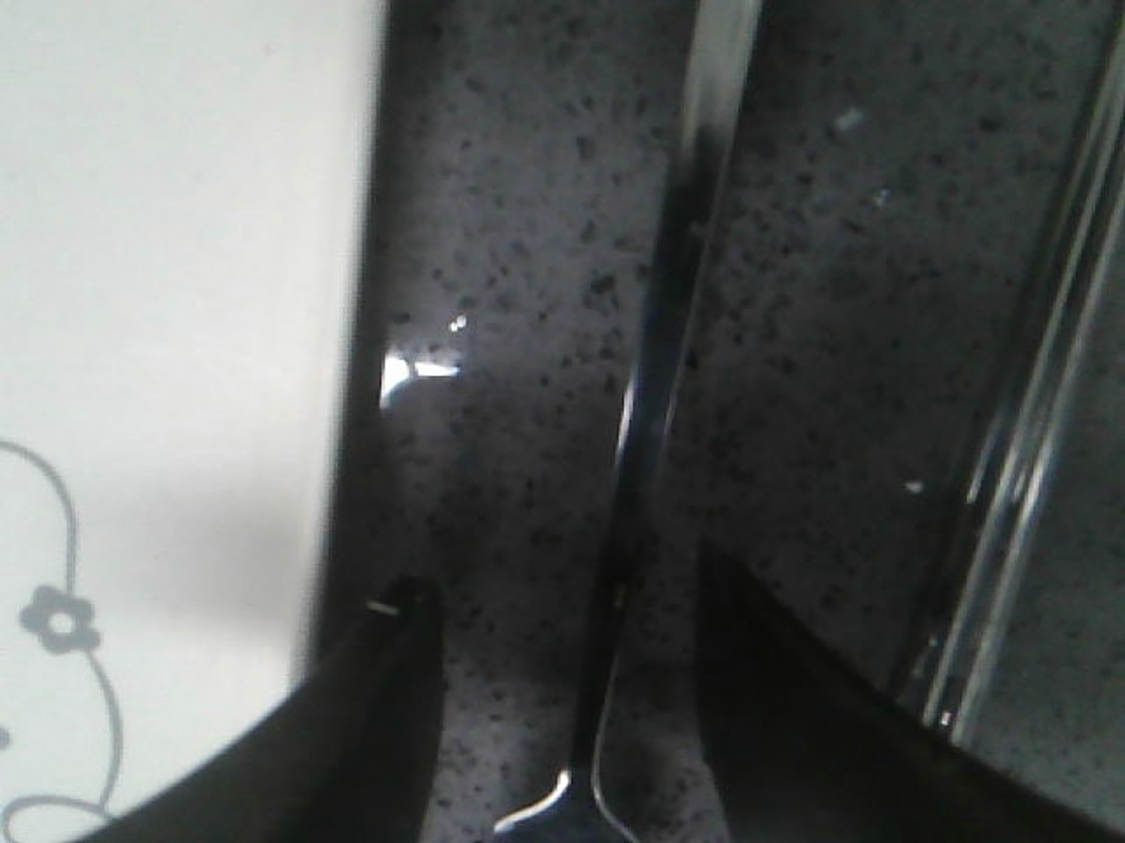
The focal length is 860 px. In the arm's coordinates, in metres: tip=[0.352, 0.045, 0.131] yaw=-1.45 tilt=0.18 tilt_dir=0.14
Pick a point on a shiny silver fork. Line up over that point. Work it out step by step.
Shiny silver fork: at (572, 815)
Going straight down, the gripper lands at: (578, 581)
Offset right in the image ≈ -0.002 m
Offset up in the image ≈ -0.042 m
Image right, in the arm's axes = (cos(yaw), sin(yaw)) = (cos(-1.45), sin(-1.45)) = (0.121, -0.993)
Image up, in the arm's axes = (-sin(yaw), cos(yaw)) = (0.993, 0.121)
Move = offset right × image right + offset up × image up = -0.002 × (0.121, -0.993) + (-0.042) × (0.993, 0.121) = (-0.042, -0.003) m
Target = tip + move = (0.352, 0.045) + (-0.042, -0.003) = (0.310, 0.042) m
Length of the move = √((-0.042)² + (-0.003)²) = 0.042 m
Lined up before moving (within 0.02 m)? 0.042 ≥ 0.02, so no
